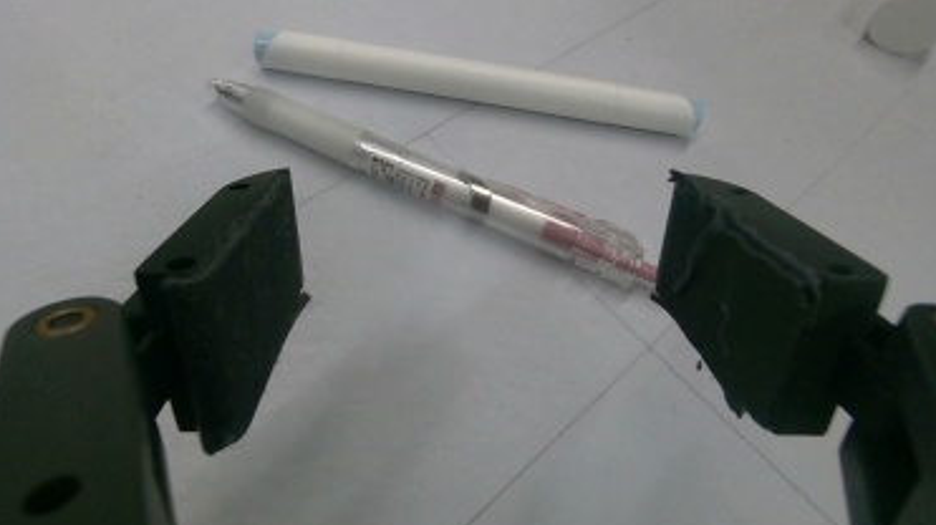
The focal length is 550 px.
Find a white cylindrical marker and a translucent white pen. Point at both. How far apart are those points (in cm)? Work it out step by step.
White cylindrical marker: pixel (609, 102), depth: about 17.6 cm
Translucent white pen: pixel (584, 241), depth: about 14.9 cm
Difference across the image: about 4.8 cm
Depth difference = 17.6 - 14.9 = 2.7 cm
Total distance = sqrt(difference across the image^2 + depth difference^2) = sqrt(4.8^2 + 2.7^2) = 5.5 cm
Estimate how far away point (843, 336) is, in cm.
7.6
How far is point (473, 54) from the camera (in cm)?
19.5
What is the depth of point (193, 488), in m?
0.117
